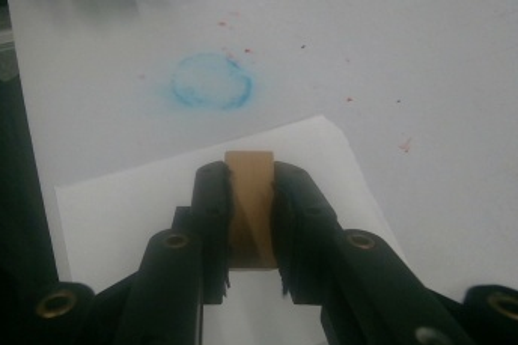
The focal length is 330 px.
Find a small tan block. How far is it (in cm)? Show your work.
Position in the image: (250, 216)
Endpoints: (249, 151), (251, 268)
Size in pixels = √((251 − 249)² + (268 − 151)²) = 117 px
Real size ≈ 3.8 cm
Depth = focal length × real size / size in pixels = 330 × 3.8 / 117 = 10.7 cm
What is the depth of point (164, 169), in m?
0.17
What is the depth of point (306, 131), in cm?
18.7
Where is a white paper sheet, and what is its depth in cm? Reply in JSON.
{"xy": [130, 204], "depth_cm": 16.1}
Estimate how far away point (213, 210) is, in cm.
8.2
